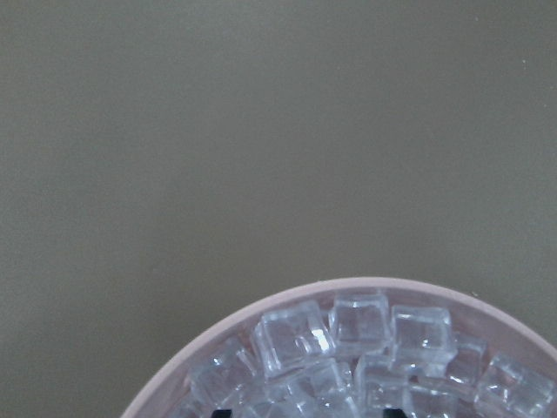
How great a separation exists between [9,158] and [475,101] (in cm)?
29.3

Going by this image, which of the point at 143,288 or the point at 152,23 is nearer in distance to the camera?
the point at 143,288

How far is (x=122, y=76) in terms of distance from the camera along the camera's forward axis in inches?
9.91

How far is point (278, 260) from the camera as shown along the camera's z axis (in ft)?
0.79

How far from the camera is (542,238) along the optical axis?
25.4cm

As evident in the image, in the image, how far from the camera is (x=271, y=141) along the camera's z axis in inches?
9.91

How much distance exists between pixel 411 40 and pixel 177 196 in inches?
7.29

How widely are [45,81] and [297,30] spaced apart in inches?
6.33

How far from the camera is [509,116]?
0.27 metres

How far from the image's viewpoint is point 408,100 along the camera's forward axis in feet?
0.86

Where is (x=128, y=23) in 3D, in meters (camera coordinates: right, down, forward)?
(-0.096, -0.120, 0.258)

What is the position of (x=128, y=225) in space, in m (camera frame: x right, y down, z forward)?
(-0.088, 0.009, 0.236)

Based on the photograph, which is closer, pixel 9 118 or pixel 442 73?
pixel 9 118

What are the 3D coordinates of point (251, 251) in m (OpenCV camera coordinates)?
(-0.016, 0.024, 0.239)

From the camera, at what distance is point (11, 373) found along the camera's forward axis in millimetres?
218

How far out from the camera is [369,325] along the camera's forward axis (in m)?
0.16

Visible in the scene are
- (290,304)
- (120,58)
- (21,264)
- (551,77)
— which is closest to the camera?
(290,304)

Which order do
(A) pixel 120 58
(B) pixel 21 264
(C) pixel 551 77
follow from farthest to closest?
1. (C) pixel 551 77
2. (A) pixel 120 58
3. (B) pixel 21 264

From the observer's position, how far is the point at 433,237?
249mm

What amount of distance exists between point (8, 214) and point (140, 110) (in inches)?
3.82

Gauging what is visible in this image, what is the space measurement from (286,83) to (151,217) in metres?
0.12

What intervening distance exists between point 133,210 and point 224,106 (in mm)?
84

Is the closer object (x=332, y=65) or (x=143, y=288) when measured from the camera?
(x=143, y=288)
